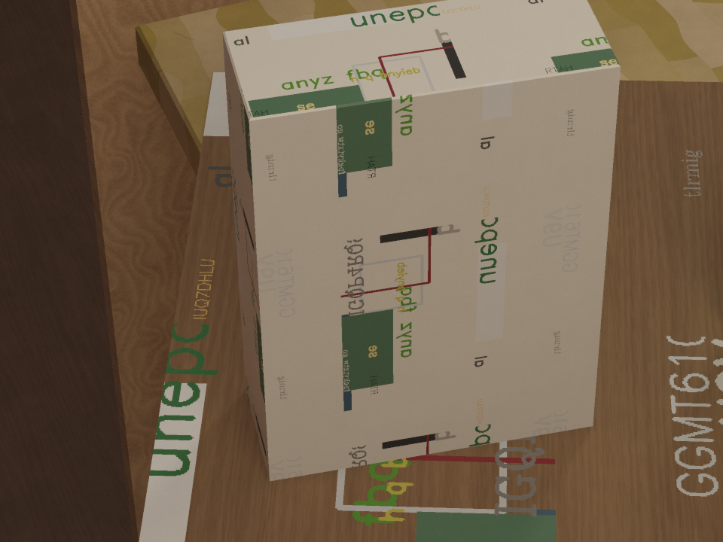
Between the point at <187, 152> and the box near <420, 226>, the object deeper in the scene is the point at <187, 152>.
Of the point at <306, 415> and the point at <103, 60>, nearest the camera position is the point at <306, 415>.
The distance from the camera to the point at <594, 207> comes out to 38.5 in.
The actual distance between the point at <306, 415> and the box near <420, 226> is close to 4.4 in.
The point at <582, 90> lies at roughly 36.8 in from the camera.
In this image, the depth of the point at <425, 251> is roughly 38.3 in.
